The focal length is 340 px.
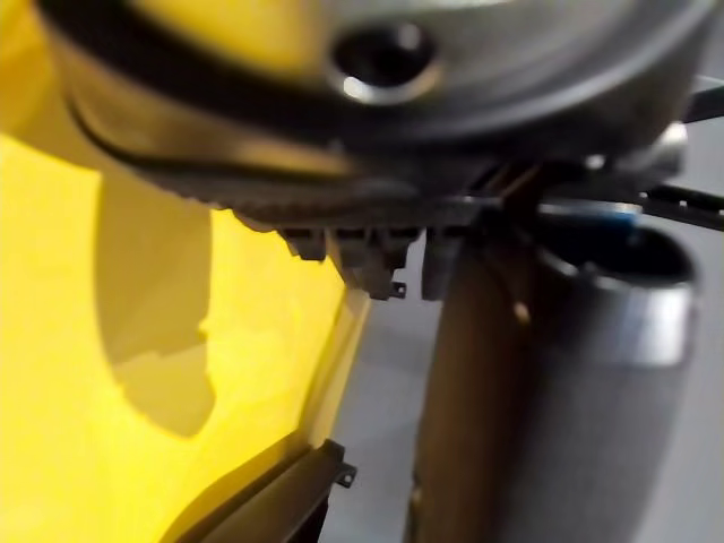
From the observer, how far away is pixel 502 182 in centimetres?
5.5

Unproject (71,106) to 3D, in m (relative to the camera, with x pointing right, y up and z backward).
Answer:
(-0.046, 0.028, -0.050)

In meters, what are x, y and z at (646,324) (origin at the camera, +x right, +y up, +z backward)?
(0.033, -0.004, -0.042)

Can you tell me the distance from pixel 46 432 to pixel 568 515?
99mm

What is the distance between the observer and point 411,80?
45mm

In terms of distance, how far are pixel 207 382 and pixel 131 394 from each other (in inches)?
1.40

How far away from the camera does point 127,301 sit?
0.081 meters

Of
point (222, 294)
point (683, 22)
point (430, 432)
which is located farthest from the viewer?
point (222, 294)

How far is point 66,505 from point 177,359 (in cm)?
4.1

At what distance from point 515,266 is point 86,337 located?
87mm

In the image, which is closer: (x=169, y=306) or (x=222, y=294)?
(x=169, y=306)

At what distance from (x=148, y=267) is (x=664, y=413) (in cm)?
10.5

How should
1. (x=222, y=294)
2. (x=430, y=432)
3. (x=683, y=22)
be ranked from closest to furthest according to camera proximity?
(x=683, y=22) → (x=430, y=432) → (x=222, y=294)

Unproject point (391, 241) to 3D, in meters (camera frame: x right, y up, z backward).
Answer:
(0.004, 0.014, -0.096)

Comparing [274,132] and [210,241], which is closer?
[274,132]

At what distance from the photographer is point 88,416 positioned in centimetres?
7.9

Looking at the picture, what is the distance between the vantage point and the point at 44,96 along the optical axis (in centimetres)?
5.3

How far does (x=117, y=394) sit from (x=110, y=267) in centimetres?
3.4

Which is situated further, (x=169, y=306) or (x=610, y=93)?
(x=169, y=306)

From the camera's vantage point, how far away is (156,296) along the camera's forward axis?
90 millimetres

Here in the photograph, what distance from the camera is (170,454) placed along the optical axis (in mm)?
114

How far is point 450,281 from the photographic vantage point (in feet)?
0.231

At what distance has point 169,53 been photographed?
1.68 inches
